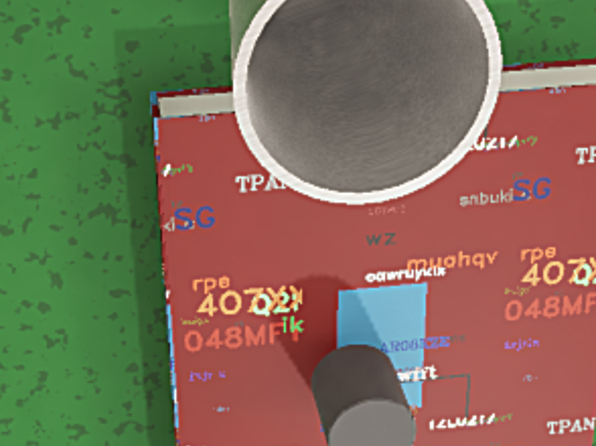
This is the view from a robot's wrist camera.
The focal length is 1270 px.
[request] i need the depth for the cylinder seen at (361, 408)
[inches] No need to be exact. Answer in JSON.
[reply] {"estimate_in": 17}
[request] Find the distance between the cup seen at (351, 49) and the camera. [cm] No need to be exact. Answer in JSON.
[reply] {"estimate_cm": 39}
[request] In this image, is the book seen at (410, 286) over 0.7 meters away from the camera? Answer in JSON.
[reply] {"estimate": false}
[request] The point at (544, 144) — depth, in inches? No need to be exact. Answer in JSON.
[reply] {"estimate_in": 17}
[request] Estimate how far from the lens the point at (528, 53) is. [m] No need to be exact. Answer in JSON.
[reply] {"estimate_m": 0.43}
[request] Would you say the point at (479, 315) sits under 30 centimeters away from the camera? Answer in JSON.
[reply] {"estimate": false}
